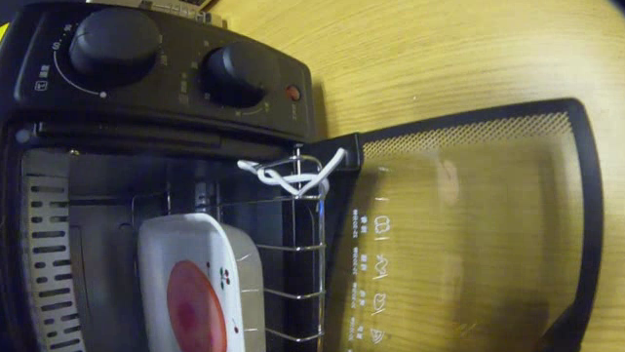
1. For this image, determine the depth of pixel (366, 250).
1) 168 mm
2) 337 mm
1) 168 mm
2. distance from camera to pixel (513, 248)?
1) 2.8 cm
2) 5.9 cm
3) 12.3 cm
3) 12.3 cm
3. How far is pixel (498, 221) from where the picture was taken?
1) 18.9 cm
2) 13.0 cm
2) 13.0 cm
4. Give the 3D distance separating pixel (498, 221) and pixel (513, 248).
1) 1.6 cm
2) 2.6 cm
1) 1.6 cm
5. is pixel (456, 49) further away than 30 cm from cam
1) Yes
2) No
2) No
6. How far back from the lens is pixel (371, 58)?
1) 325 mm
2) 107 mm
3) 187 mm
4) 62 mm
3) 187 mm
